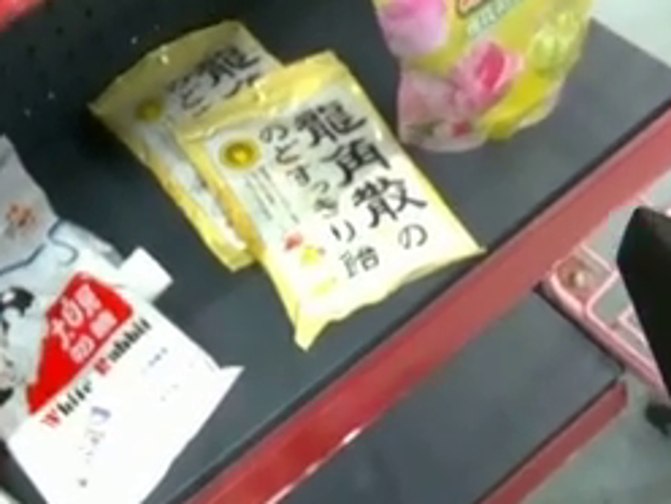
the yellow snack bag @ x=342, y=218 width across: 12 cm
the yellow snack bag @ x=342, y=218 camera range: 57 cm
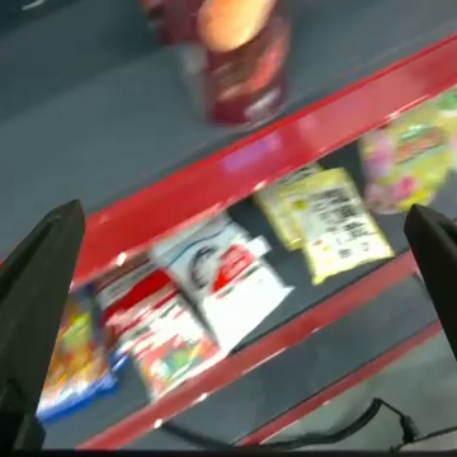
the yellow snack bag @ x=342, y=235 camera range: 68 cm
